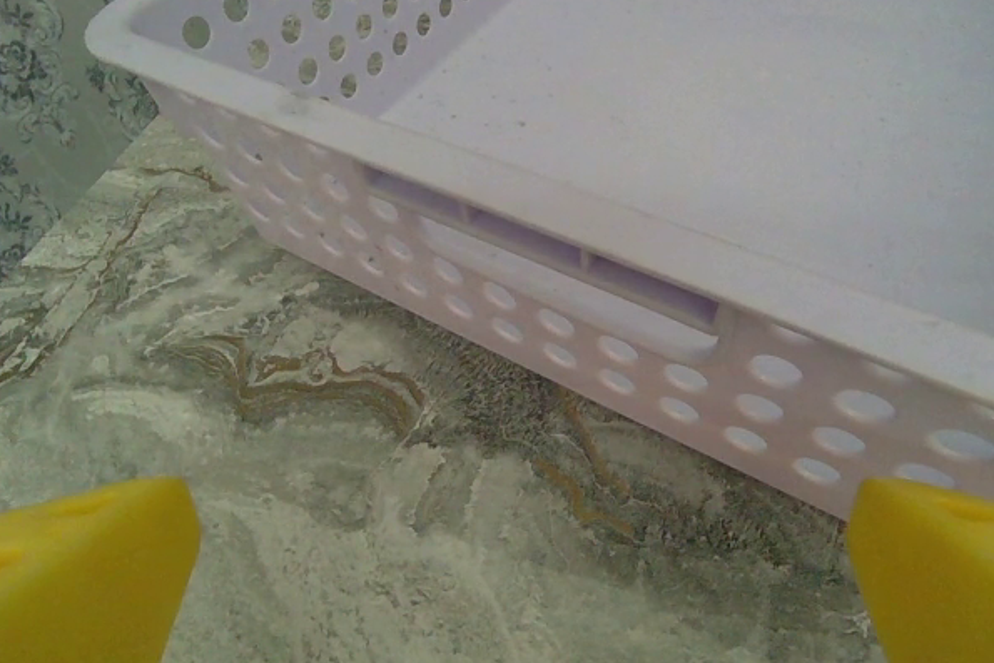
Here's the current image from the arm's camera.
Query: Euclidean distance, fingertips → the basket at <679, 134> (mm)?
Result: 171
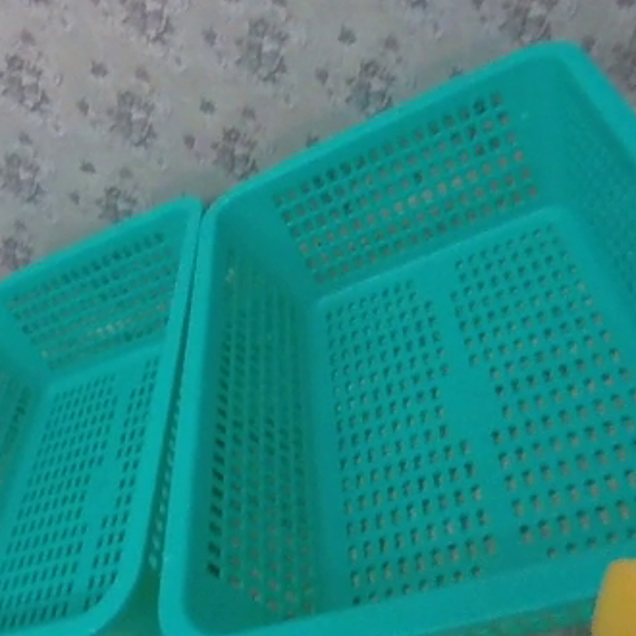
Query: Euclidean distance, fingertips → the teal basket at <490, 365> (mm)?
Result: 386
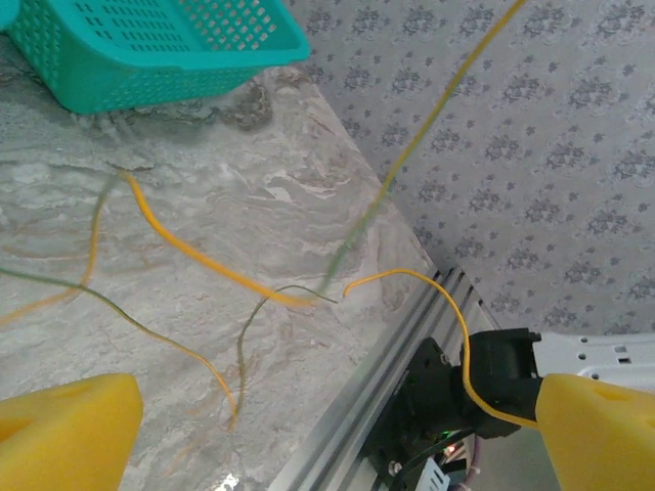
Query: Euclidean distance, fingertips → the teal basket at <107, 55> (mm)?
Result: 248
